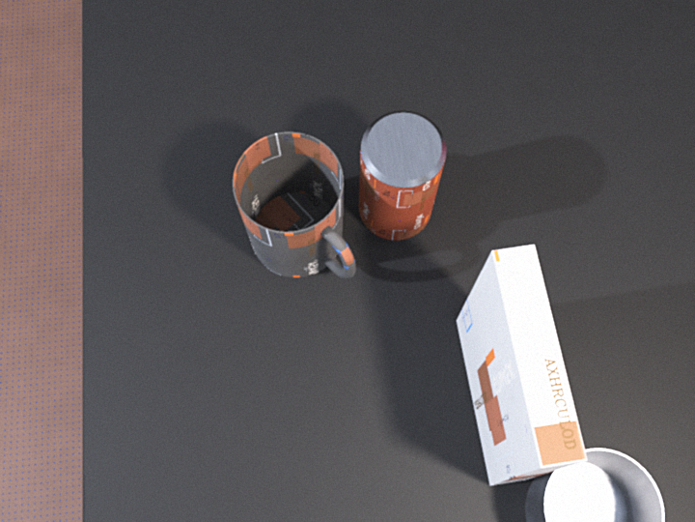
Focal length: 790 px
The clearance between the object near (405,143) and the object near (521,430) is 0.084 metres.
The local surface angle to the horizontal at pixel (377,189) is 90 deg.
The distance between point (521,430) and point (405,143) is 0.232 metres.
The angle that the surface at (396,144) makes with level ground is 0 deg.
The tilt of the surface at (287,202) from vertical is 90 deg.
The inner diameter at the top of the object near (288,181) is 0.083 metres.
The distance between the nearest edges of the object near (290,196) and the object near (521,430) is 0.092 metres.
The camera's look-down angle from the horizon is 71 deg.
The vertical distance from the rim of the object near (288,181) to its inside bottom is 0.110 metres.
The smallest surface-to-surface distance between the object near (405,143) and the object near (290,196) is 0.017 metres.
